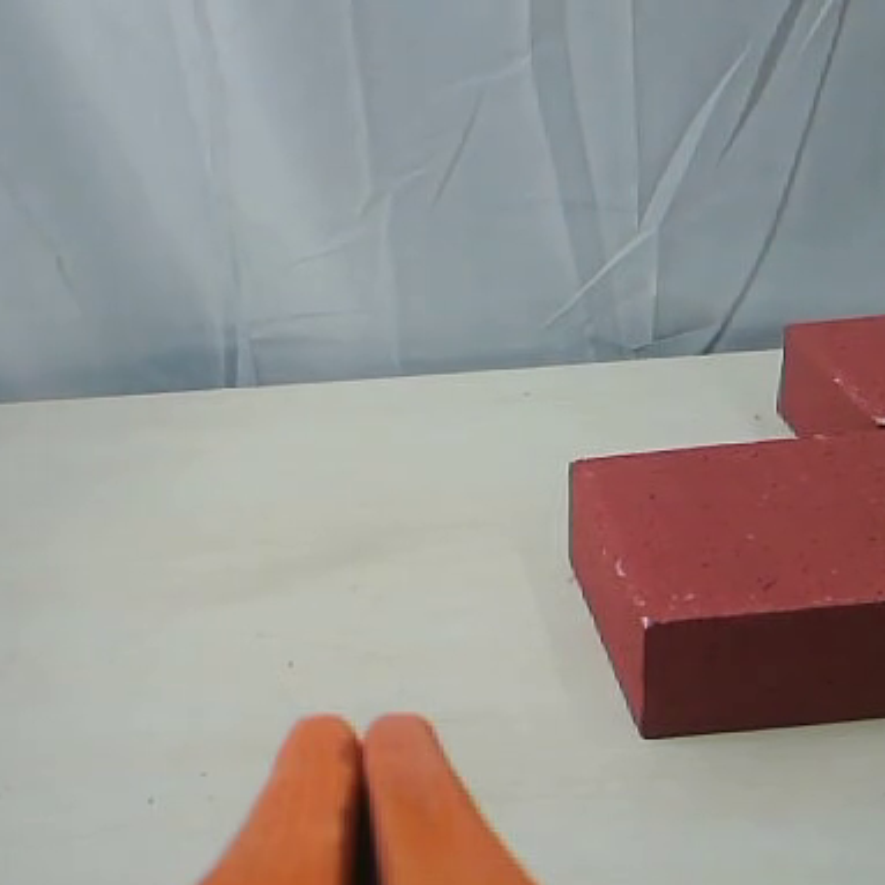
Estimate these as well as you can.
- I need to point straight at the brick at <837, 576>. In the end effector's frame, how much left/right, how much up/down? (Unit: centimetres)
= right 16.4, down 8.8
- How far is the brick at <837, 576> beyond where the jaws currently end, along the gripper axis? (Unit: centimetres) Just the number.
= 25.4
